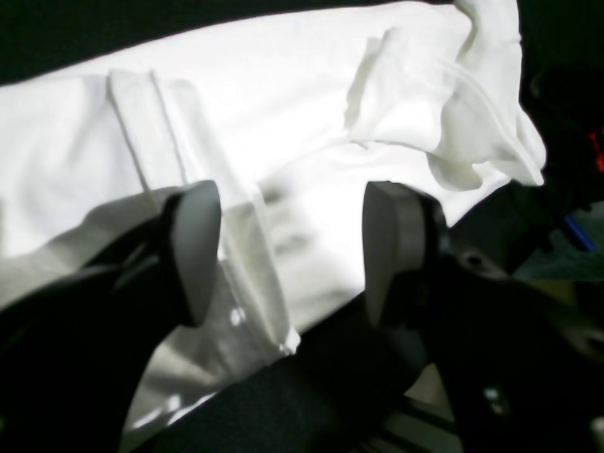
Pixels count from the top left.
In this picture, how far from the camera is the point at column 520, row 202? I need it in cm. 34.2
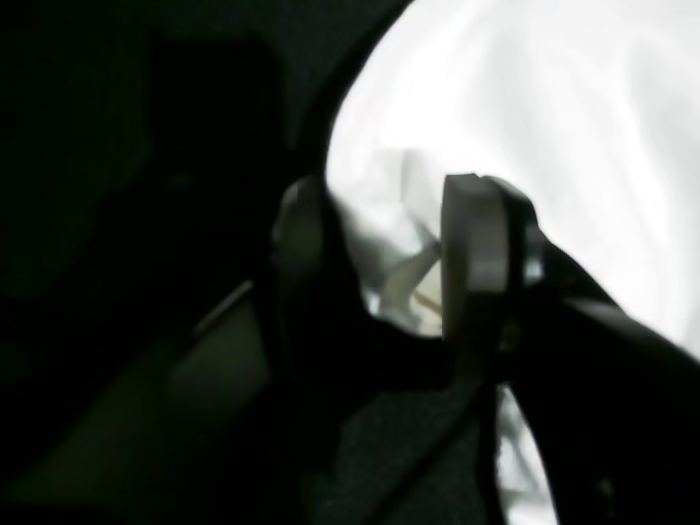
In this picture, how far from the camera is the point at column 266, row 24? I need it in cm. 15.0
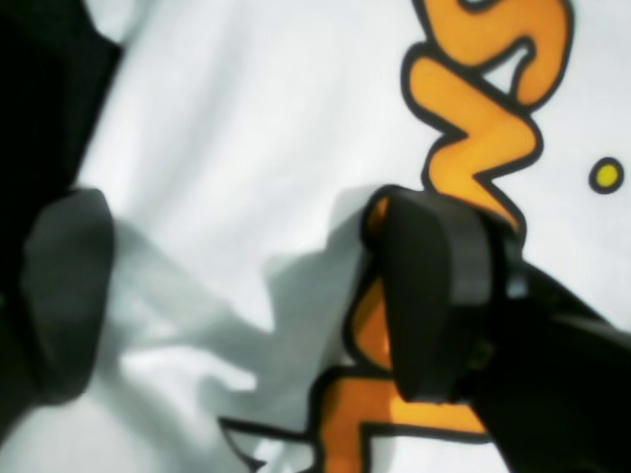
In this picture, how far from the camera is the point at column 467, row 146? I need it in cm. 13.5
